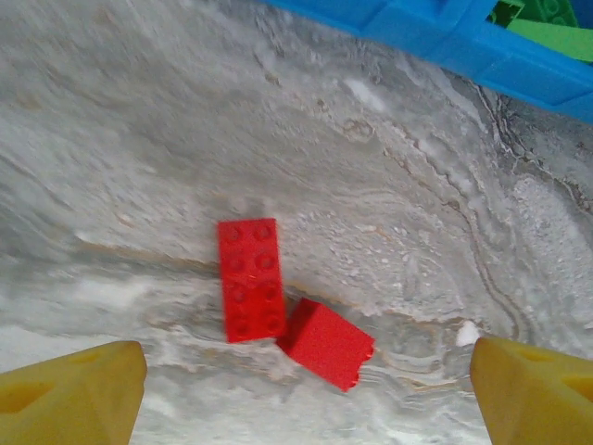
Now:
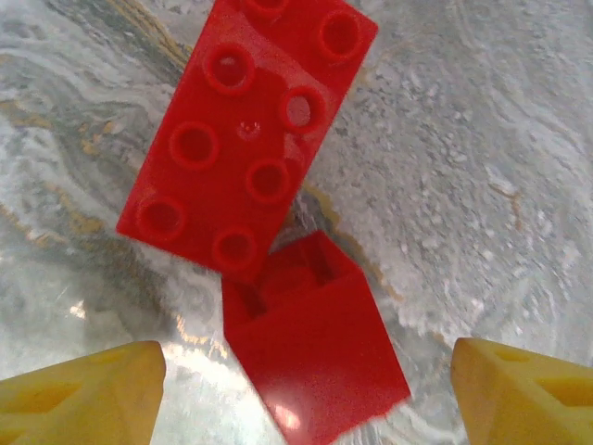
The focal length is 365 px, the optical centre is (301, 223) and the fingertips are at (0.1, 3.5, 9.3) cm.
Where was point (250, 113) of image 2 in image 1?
[249, 273]
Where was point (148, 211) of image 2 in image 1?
[237, 329]
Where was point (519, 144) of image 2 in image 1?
[362, 208]
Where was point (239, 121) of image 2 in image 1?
[248, 279]
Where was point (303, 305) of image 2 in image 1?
[308, 328]
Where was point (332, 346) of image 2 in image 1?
[329, 338]
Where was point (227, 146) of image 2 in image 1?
[249, 289]
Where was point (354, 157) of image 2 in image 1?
[297, 259]
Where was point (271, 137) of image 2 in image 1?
[261, 277]
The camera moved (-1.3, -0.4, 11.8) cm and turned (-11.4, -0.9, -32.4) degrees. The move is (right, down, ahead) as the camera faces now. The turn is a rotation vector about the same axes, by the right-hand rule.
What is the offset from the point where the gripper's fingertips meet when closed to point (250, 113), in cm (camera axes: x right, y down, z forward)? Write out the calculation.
Same point in image 1: (249, 273)
Lens distortion: too large to triangulate
Estimated depth ≈ 7.4 cm
Right of the camera = (x − centre x) × depth ÷ focal length = (250 − 301) × 7.4 ÷ 365 = -1.0 cm
Down from the camera = (y − centre y) × depth ÷ focal length = (113 − 223) × 7.4 ÷ 365 = -2.2 cm
Offset = (right, down, depth) − fingertips = (-1.0, -2.2, 7.4) − (0.1, 3.5, 9.3) = (-1.1, -5.7, -1.9) cm
Between the fingers? no
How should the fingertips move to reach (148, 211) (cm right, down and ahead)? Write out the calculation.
Same point in image 1: (237, 329)
Lens distortion: small
Corrected for the turn = (237, 329) rotated by (11.4, 0.9, 32.4) degrees = (218, 210)
Parallax in x = 218 − 148 = 70 px
Pixels from centre = 218 − 301 = -83 px
Depth = (focal length × move right − pixels from centre × move ahead) ÷ parallax = (365 × (-1.3) − (-83) × 11.8) ÷ 70 = (-474.5 − (-979.4)) ÷ 70 = 504.9 ÷ 70 = 7.2 cm
Right of the camera = (x − centre x) × depth ÷ focal length = (148 − 301) × 7.2 ÷ 365 = -3.0 cm
Down from the camera = (y − centre y) × depth ÷ focal length = (211 − 223) × 7.2 ÷ 365 = -0.2 cm
Offset = (right, down, depth) − fingertips = (-3.0, -0.2, 7.2) − (0.1, 3.5, 9.3) = (-3.1, -3.7, -2.1) cm
Between the fingers? no
